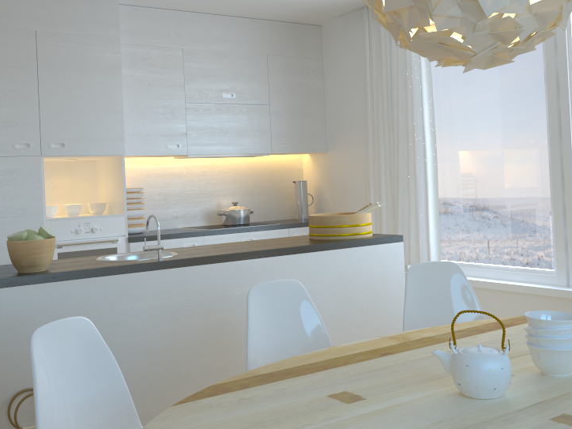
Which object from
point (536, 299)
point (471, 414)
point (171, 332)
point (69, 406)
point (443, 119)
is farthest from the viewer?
point (443, 119)

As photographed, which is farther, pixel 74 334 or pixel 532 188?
pixel 532 188

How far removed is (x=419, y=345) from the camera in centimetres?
234

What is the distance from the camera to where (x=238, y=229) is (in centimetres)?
557

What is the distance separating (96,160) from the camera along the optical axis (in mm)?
5479

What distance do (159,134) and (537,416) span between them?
4.22m

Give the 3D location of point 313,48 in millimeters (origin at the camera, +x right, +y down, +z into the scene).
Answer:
(245, -1492, 6221)

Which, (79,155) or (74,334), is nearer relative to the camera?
(74,334)

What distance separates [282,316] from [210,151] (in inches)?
121

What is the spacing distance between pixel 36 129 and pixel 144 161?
3.93ft

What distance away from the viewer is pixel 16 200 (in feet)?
15.1

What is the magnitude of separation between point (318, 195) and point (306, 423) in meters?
4.88

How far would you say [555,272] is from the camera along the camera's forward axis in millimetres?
4570

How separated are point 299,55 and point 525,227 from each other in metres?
2.53

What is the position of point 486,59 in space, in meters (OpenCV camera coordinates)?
(0.56, -0.44, 1.96)

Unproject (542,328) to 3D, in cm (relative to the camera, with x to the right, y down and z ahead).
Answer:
(69, 30, 191)

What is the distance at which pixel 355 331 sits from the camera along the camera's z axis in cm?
392

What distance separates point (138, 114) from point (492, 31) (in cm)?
385

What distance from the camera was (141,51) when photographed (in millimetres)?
5296

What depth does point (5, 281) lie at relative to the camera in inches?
113

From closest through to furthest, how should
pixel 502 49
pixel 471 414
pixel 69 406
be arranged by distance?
pixel 471 414 < pixel 502 49 < pixel 69 406

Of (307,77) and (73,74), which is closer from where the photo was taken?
(73,74)

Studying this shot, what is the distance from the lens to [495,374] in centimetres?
173
